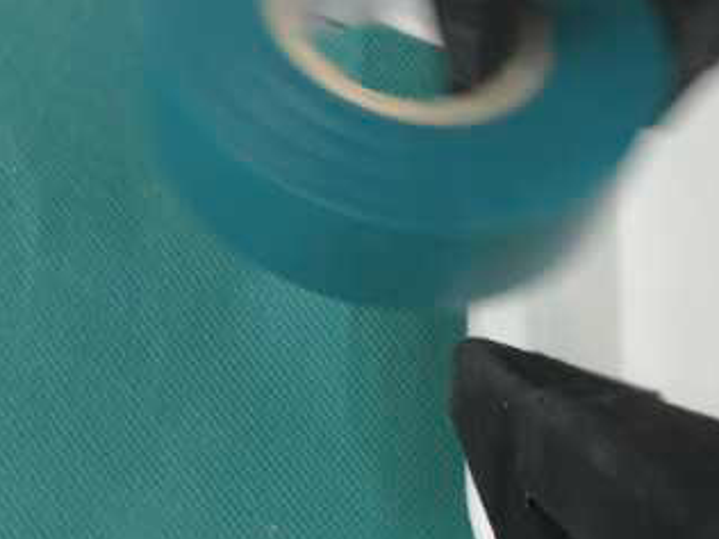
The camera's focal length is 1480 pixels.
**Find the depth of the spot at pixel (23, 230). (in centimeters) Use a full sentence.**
The range from the camera to the spot at pixel (23, 230) is 28.0 cm.

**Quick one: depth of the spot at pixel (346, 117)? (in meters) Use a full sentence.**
The estimated depth of the spot at pixel (346, 117) from the camera is 0.136 m.

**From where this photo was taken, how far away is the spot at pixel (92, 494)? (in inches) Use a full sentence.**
The spot at pixel (92, 494) sits 10.5 in from the camera.

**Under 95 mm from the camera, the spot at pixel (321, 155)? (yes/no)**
No.

